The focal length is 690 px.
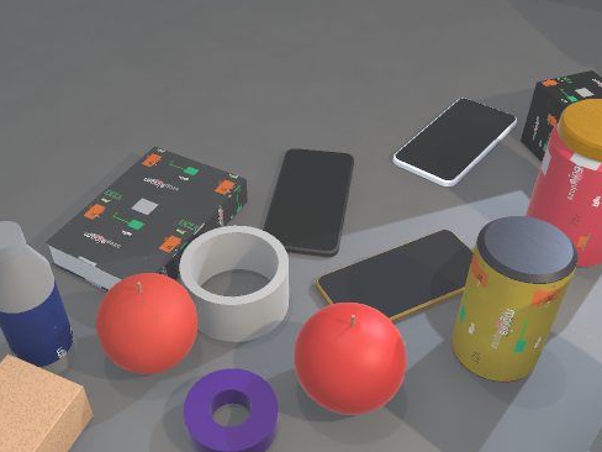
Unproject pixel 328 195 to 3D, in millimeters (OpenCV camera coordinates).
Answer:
(27, -31, 712)

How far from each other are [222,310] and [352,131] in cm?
33.0

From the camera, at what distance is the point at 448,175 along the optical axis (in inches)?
29.00

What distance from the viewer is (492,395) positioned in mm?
554

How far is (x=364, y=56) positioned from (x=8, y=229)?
0.586 metres

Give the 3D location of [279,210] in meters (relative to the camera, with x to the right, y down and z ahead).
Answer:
(-0.022, -0.015, 0.695)

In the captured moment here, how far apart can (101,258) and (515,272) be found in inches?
13.71

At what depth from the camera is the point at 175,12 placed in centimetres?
103.4

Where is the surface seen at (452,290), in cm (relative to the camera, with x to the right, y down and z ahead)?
(13.0, 5.6, 62.1)

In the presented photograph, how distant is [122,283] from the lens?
53.6 cm

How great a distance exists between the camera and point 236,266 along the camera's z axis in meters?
0.644

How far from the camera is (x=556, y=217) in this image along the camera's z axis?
0.625m

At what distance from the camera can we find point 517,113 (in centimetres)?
83.5

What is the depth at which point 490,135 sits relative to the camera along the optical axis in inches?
31.06

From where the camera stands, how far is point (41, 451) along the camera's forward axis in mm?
470
